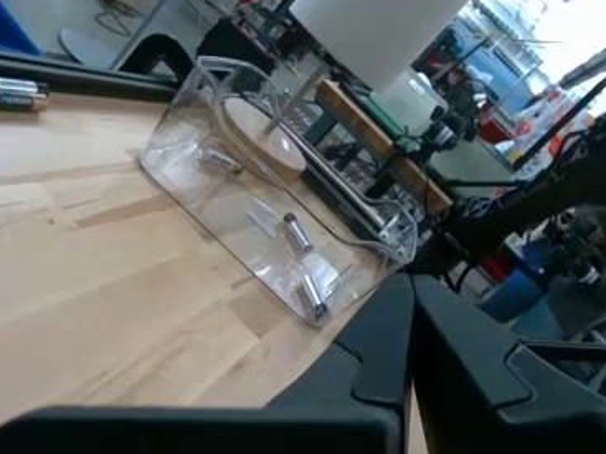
Operator: Quick one: depth of point 413,177 (inches)?
Robot: approximately 74.4 in
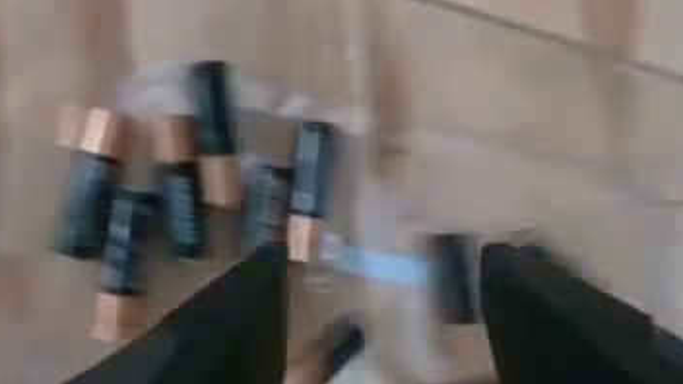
Operator: Quick one: depth of point 458,32 (inches)?
Robot: approximately 9.8 in
